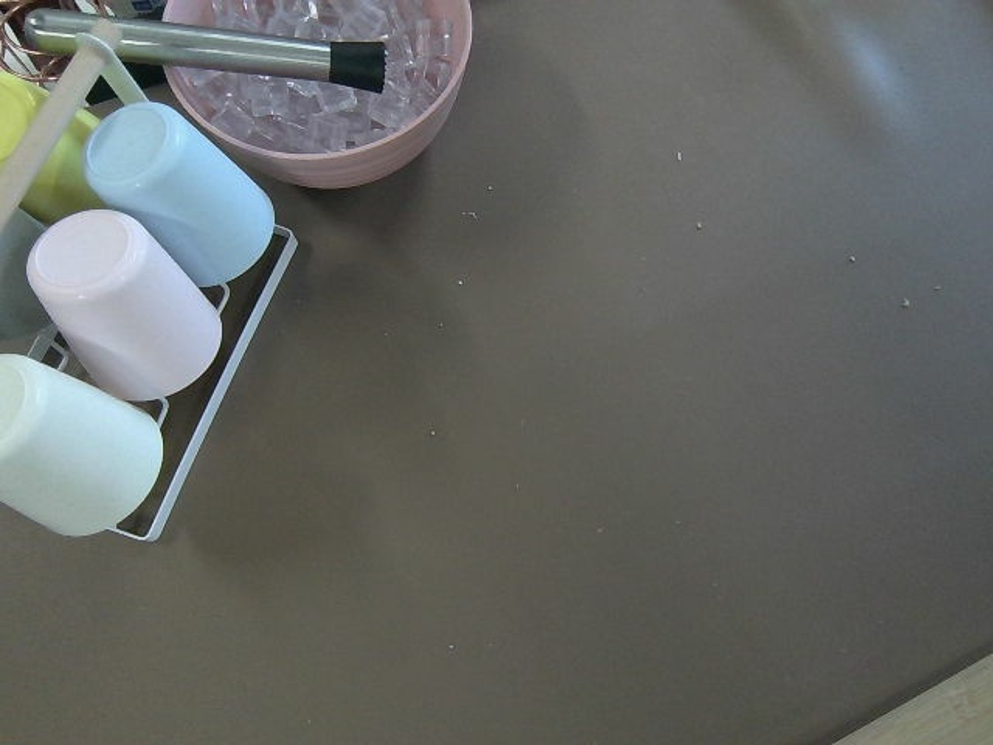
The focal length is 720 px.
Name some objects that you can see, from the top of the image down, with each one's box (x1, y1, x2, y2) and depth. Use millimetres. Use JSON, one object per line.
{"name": "pink bowl", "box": [163, 0, 472, 188], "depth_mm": 454}
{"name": "metal muddler", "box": [25, 9, 385, 93], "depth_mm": 452}
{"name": "clear ice cube", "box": [293, 16, 332, 40], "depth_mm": 506}
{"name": "clear ice cube", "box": [414, 17, 453, 57], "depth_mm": 501}
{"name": "white cup rack", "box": [0, 20, 298, 542], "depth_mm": 476}
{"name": "clear ice cube", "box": [425, 57, 452, 96], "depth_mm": 494}
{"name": "clear ice cube", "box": [178, 68, 222, 88], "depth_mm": 464}
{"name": "yellow-green cup", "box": [0, 70, 104, 222], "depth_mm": 385}
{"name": "clear ice cube", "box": [369, 81, 411, 127], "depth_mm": 496}
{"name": "clear ice cube", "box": [317, 84, 357, 113], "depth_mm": 492}
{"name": "clear ice cube", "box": [209, 99, 254, 141], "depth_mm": 472}
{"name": "light blue cup", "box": [84, 102, 275, 287], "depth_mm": 354}
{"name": "clear ice cube", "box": [307, 113, 349, 152], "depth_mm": 485}
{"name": "clear ice cube", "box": [276, 123, 310, 154], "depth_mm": 482}
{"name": "white plastic cup", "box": [28, 210, 222, 400], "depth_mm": 356}
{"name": "white plastic cup", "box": [0, 210, 50, 338], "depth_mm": 397}
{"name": "white plastic cup", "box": [0, 354, 163, 535], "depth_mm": 337}

